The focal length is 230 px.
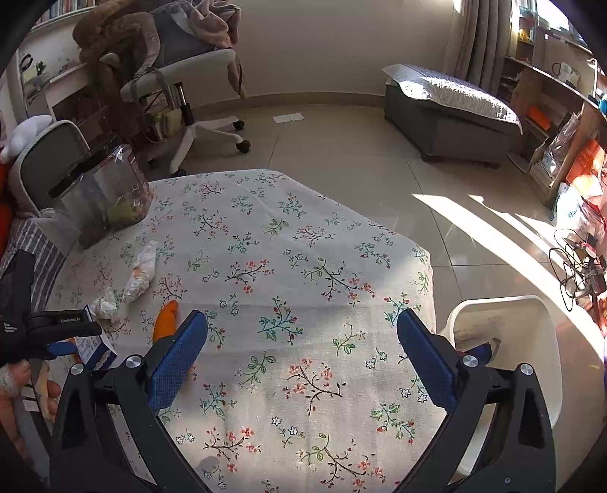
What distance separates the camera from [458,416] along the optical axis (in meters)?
0.04

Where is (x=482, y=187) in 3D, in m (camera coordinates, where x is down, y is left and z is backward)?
(-0.272, -0.799, -0.795)

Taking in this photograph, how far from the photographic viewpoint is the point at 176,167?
86.3 cm

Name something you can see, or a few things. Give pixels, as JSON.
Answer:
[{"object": "cream plastic bin", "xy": [531, 341]}]

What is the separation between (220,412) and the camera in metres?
0.18

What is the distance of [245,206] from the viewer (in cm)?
35.5

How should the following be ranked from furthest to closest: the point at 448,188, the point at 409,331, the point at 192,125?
the point at 192,125, the point at 448,188, the point at 409,331

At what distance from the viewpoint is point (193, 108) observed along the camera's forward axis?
1.44m

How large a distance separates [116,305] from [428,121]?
114.2 centimetres

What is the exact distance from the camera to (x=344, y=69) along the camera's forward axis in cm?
121.7

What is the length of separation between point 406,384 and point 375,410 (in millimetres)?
37

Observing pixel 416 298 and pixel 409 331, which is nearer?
pixel 409 331

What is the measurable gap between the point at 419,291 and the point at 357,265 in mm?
80

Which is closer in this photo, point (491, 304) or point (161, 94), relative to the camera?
point (491, 304)

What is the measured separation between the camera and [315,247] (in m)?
0.30

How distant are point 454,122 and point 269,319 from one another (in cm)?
101.8

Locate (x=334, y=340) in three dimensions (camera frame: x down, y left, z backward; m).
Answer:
(0.090, -0.031, -0.216)

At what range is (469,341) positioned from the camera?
0.32m
